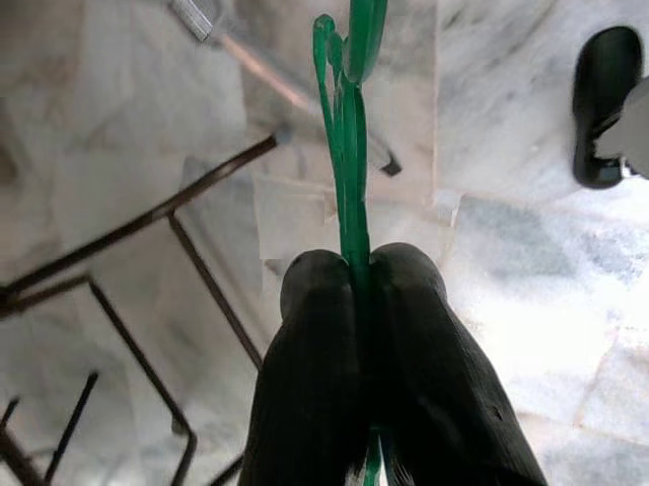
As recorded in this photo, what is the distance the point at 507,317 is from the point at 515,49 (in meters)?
0.389

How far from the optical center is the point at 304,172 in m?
0.675

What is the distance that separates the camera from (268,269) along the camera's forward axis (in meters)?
0.762

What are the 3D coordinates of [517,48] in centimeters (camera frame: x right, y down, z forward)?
(24.5, -24.6, 53.4)

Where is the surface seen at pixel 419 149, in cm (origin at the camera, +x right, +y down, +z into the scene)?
(13.4, -13.0, 60.7)

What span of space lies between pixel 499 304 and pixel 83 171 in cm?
84.1

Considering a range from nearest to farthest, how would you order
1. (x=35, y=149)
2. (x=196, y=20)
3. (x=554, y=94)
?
(x=196, y=20)
(x=554, y=94)
(x=35, y=149)

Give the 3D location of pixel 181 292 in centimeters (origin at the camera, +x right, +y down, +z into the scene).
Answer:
(-30.0, 11.0, 84.5)

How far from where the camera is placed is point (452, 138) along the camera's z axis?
0.589 meters

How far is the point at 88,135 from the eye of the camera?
2.761ft

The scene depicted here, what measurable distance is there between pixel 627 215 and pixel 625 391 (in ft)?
0.912

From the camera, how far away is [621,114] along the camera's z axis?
1.545 feet

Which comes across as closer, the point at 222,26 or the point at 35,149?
the point at 222,26

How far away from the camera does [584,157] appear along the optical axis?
1.766ft

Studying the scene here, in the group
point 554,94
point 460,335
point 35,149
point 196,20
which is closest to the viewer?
point 460,335

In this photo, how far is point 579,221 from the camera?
577mm

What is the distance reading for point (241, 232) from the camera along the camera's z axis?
757 millimetres

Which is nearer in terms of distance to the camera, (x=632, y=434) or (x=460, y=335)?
(x=460, y=335)

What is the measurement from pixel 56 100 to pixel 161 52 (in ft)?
0.933

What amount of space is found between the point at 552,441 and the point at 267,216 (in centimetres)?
61.6

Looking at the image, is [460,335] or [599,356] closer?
[460,335]

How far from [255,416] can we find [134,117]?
0.863 m

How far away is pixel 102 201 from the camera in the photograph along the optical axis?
0.861 metres
